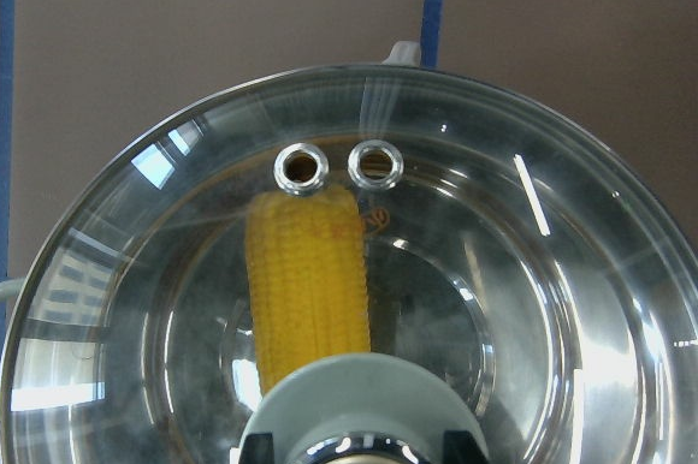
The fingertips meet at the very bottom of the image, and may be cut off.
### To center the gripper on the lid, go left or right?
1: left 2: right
2

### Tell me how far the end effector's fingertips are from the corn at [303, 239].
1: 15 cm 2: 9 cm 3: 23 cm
2

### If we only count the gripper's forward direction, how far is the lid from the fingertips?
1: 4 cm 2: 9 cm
2

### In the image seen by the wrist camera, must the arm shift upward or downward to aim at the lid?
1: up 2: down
1

